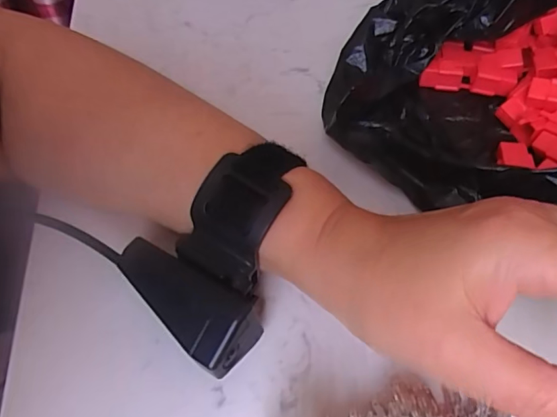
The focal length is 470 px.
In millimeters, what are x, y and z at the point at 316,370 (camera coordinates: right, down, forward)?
(19, 74, 225)

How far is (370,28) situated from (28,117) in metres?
0.224

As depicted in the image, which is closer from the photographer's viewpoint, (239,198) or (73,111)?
(239,198)

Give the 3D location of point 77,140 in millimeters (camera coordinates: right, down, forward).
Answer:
(-96, -34, 238)

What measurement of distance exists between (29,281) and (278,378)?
0.130 meters

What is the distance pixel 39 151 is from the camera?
25.0cm

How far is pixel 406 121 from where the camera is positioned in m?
0.312

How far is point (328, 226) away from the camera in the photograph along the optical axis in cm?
19.3

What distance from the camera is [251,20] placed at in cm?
38.2

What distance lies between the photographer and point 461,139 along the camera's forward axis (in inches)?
12.32

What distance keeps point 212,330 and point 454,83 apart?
243mm

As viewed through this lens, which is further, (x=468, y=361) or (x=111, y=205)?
(x=111, y=205)

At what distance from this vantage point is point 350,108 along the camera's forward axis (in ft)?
0.972

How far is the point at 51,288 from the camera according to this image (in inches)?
9.83

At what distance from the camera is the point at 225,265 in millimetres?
217

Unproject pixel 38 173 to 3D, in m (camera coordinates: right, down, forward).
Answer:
(-0.124, -0.020, 0.263)

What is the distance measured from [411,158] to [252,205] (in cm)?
15.1

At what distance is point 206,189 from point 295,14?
243 mm

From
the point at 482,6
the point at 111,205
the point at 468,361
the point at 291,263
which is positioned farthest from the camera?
the point at 482,6

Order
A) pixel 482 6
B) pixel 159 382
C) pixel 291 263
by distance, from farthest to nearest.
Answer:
pixel 482 6 > pixel 159 382 > pixel 291 263

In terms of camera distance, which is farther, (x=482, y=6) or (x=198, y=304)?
(x=482, y=6)

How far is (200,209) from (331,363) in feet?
0.309

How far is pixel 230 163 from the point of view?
0.208 m
